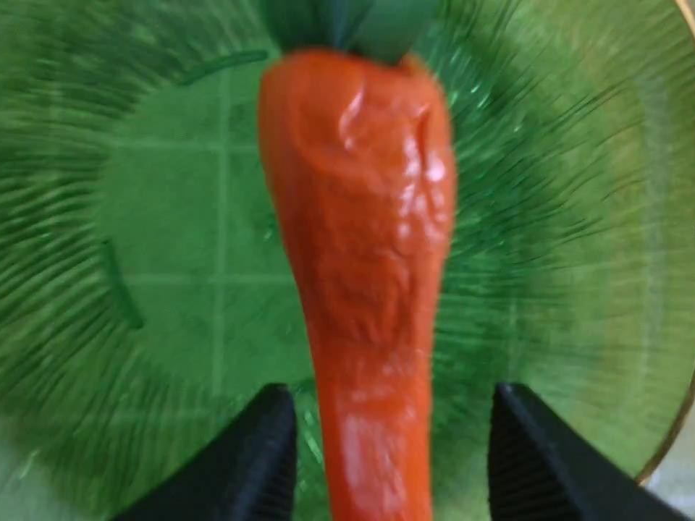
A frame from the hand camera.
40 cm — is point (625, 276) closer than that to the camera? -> Yes
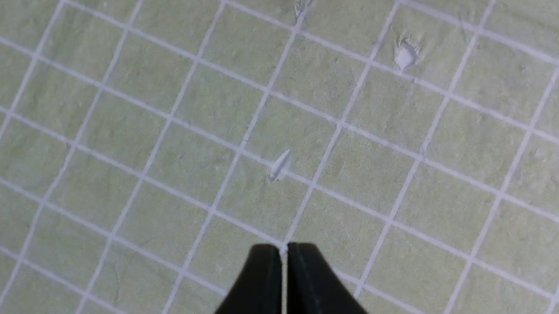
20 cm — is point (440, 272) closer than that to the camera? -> No
